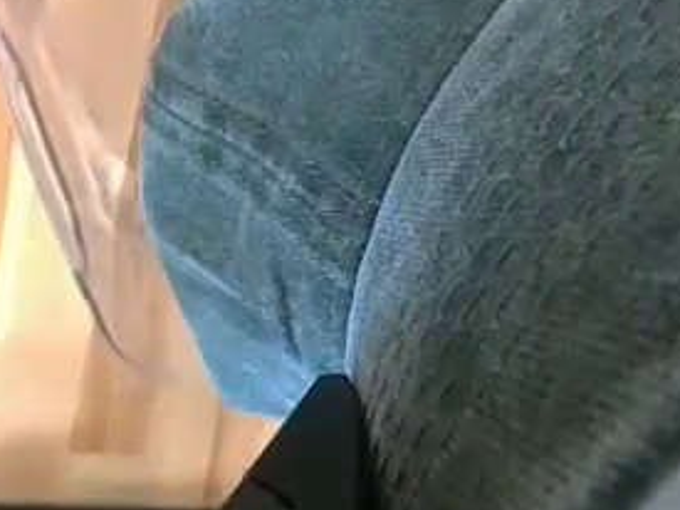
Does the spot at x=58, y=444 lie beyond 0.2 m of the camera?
Yes.

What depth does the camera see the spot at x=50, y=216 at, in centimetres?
About 34.9 cm.

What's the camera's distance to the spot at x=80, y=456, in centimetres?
About 38.6 cm.

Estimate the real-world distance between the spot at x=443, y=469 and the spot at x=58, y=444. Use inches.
About 13.7 in.

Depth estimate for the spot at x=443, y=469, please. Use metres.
About 0.072 m.

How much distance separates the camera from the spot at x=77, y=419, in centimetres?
About 38.0 cm.

